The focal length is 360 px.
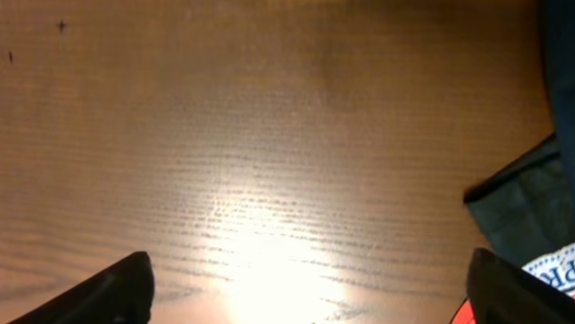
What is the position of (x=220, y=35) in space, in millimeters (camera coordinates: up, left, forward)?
(69, 37, 194)

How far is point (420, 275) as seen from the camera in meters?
0.209

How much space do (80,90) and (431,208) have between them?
0.705 feet

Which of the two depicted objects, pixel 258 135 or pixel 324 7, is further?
pixel 258 135

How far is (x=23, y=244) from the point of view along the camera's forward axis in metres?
0.244

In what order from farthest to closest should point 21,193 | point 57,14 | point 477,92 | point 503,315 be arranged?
point 21,193, point 57,14, point 477,92, point 503,315

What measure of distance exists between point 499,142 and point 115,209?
9.04 inches

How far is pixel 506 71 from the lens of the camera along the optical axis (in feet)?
0.584

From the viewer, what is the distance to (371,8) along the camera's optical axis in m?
0.181

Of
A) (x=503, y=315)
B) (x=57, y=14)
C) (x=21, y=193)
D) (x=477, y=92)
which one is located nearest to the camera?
(x=503, y=315)

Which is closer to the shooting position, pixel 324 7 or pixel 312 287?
pixel 324 7

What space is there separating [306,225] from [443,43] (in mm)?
126

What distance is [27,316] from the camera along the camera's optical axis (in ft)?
0.219

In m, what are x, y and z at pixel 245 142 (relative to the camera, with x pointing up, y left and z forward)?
(0.011, 0.024, 0.206)

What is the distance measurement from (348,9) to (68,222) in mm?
215

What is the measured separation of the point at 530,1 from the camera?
0.169m

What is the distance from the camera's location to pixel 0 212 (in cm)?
24.1

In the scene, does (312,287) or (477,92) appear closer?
(477,92)

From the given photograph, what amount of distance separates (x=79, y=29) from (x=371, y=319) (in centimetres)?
24.3

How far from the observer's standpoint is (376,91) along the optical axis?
0.189 m

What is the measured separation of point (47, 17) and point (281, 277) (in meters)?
0.204

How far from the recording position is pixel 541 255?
0.627 feet

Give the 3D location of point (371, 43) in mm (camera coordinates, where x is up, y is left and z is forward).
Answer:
(63, -45, 185)
